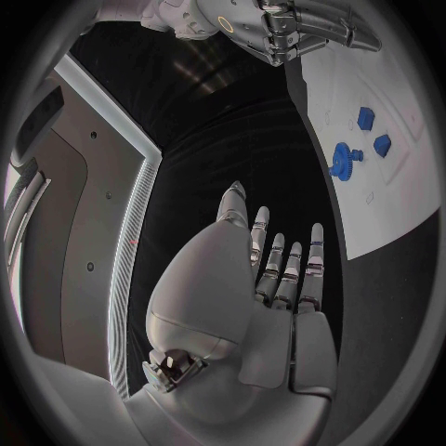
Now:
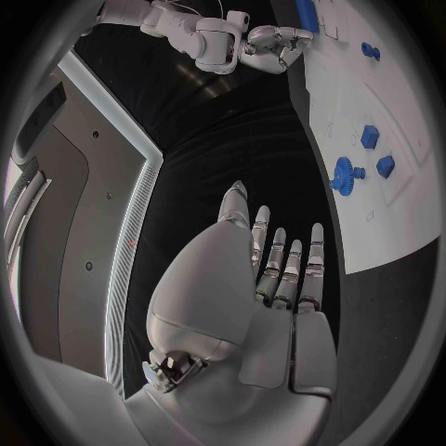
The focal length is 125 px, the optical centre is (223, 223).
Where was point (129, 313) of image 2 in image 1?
[132, 313]
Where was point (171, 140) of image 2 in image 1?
[169, 138]
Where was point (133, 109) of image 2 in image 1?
[130, 108]
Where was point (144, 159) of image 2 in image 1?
[143, 158]
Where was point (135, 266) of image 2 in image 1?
[136, 264]
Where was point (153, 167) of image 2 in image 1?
[152, 165]
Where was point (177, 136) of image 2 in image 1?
[176, 133]
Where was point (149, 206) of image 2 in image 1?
[148, 205]
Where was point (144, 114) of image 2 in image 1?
[142, 113]
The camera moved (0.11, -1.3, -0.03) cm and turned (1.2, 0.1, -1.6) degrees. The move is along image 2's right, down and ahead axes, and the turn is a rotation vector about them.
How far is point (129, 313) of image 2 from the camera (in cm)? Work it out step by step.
Same point in image 1: (132, 313)
Lens distortion: too large to triangulate
Estimated depth ≈ 100.9 cm
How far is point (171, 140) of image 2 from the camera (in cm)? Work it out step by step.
Same point in image 1: (169, 138)
Lens distortion: too large to triangulate
Estimated depth ≈ 143.7 cm
